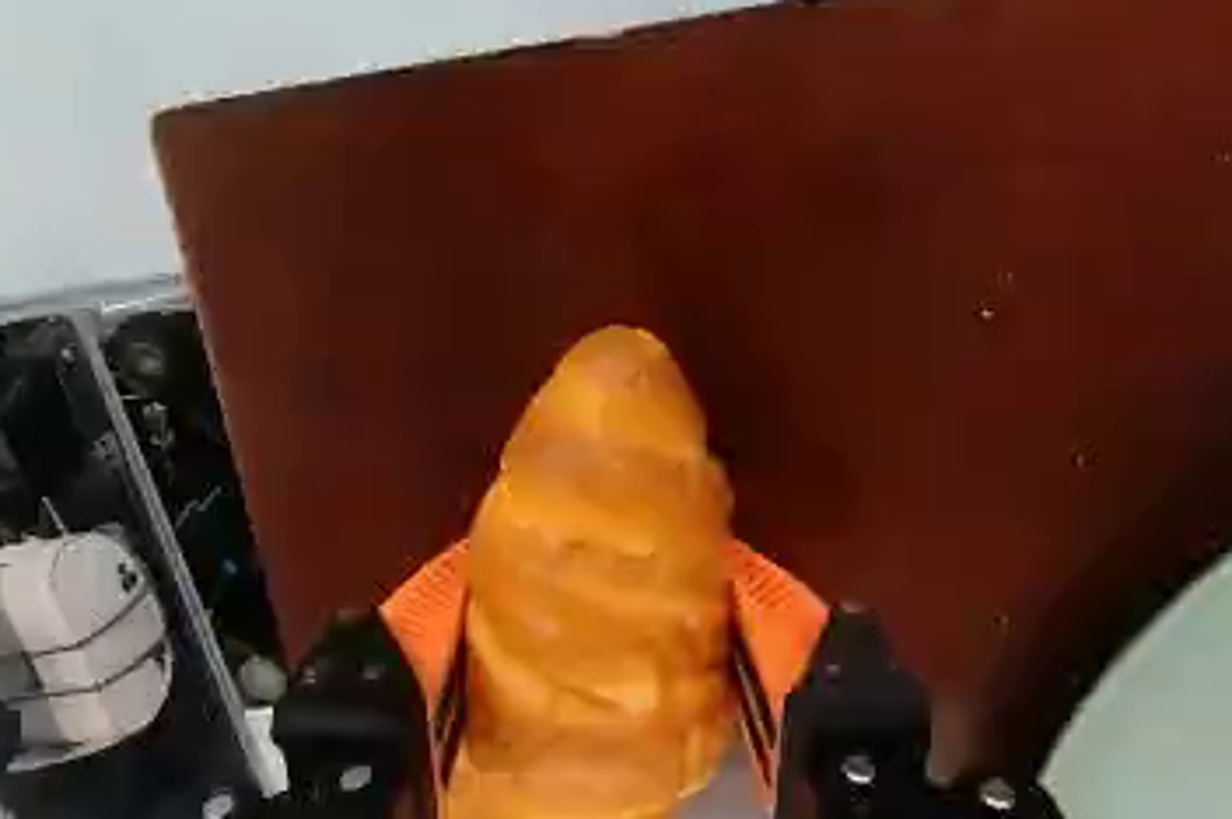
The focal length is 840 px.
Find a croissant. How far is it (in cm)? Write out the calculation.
Pixel: (603, 526)
Edges: (465, 622), (727, 647)
Size in the image = sqrt((727 - 465)**2 + (647 - 622)**2) = 263 px
Real size ~ 5.1 cm
Depth = focal length * real size / size in the image = 840 * 5.1 / 263 = 16.3 cm
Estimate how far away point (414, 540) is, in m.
0.20
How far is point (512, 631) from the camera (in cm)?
15.8
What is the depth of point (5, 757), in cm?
64.4
